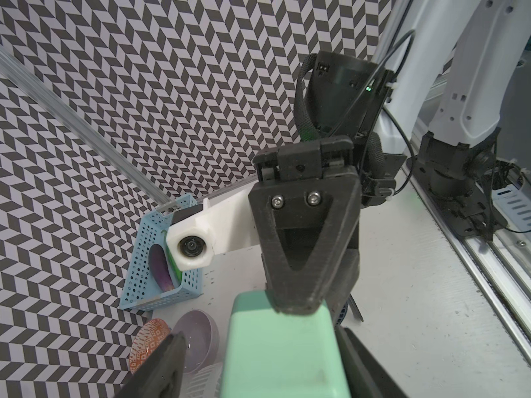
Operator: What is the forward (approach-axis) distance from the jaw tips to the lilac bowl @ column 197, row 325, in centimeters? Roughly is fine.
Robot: 27 centimeters
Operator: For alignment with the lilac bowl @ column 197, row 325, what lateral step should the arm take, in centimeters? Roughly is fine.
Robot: left: 8 centimeters
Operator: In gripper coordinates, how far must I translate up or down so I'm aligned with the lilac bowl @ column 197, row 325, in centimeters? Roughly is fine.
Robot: down: 35 centimeters
